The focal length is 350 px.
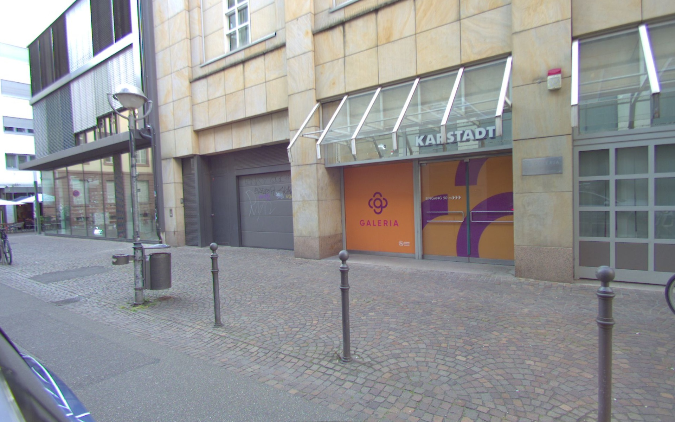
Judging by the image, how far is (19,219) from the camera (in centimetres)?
3115

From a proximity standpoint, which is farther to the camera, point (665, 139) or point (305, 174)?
point (305, 174)

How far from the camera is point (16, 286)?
7731mm

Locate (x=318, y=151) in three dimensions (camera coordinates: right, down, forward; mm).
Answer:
(-289, -1182, 7258)

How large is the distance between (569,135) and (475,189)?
2.15m

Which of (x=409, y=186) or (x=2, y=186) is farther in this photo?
(x=2, y=186)

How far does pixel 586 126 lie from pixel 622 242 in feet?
6.17

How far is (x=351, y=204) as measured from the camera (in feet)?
30.6

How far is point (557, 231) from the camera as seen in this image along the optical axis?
5.78m

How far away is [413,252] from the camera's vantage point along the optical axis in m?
8.37

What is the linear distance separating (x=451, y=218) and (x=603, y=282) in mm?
2913

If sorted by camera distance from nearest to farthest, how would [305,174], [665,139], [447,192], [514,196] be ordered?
[665,139] < [514,196] < [447,192] < [305,174]

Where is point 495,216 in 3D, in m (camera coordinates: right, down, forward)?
(3.41, 0.13, 7.30)

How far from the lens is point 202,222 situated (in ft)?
39.4

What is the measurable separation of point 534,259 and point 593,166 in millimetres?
1777

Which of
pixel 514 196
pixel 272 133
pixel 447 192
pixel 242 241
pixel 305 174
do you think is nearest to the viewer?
pixel 514 196

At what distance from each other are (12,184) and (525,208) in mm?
36405

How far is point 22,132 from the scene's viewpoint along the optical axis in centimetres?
3128

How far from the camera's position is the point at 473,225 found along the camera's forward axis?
751 cm

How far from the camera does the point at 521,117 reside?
235 inches

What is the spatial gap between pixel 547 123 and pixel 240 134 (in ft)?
26.1

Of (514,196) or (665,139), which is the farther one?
(514,196)

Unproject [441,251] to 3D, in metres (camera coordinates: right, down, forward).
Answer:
(2.48, 0.93, 8.01)
